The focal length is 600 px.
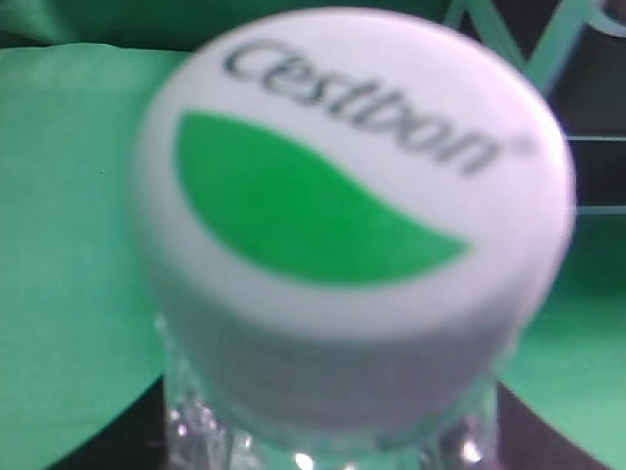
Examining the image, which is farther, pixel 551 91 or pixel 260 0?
pixel 260 0

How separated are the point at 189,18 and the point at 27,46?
16.2 cm

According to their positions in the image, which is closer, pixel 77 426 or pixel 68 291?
pixel 77 426

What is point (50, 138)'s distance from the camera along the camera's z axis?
1.730ft

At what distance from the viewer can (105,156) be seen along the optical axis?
1.715ft

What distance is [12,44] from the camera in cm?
58.8

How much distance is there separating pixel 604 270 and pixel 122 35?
1.651 ft

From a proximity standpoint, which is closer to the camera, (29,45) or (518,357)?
(518,357)

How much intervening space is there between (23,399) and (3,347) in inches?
1.66

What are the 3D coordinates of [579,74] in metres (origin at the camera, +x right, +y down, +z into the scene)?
(0.189, -0.114, 0.421)

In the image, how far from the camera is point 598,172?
0.506 metres

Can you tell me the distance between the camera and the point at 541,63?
0.439 metres

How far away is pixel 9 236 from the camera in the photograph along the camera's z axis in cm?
46.0

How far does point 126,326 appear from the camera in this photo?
0.426 m

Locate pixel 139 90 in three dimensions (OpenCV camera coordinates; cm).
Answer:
(-16.9, -14.0, 58.0)

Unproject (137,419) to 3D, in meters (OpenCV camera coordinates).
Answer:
(-0.024, 0.025, 0.083)

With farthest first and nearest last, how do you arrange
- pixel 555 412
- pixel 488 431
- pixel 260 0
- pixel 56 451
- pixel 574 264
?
pixel 260 0 → pixel 574 264 → pixel 555 412 → pixel 56 451 → pixel 488 431

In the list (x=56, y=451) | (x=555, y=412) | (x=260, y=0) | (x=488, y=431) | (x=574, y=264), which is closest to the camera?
(x=488, y=431)

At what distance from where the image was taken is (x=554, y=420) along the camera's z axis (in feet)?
1.375

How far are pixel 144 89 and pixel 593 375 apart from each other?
0.464m

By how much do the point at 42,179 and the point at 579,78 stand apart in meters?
0.425

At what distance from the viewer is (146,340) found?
1.382 ft

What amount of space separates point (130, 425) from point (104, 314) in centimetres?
37.1
